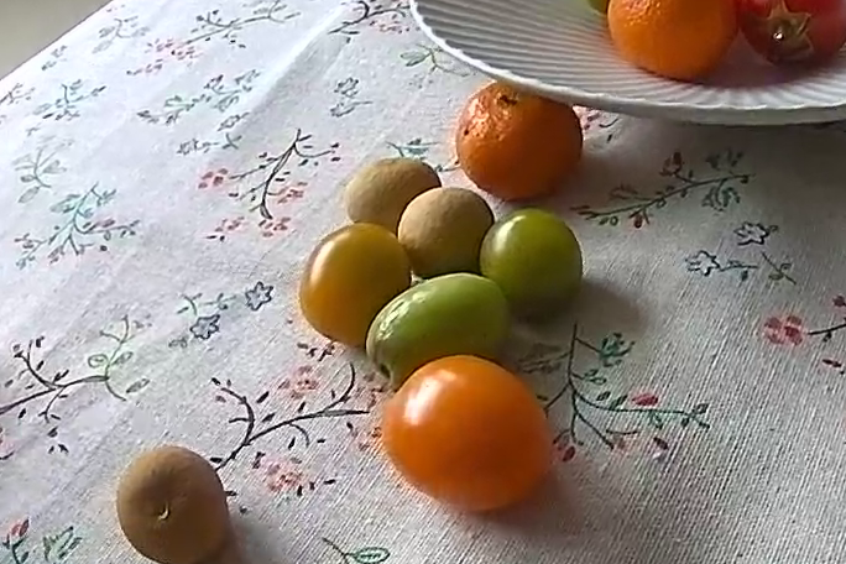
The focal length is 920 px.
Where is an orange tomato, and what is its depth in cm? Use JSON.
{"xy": [464, 427], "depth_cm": 18.6}
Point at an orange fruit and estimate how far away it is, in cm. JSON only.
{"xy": [669, 14], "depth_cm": 26.3}
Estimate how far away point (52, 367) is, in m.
0.25
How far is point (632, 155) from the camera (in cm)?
27.8
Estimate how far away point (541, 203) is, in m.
0.27
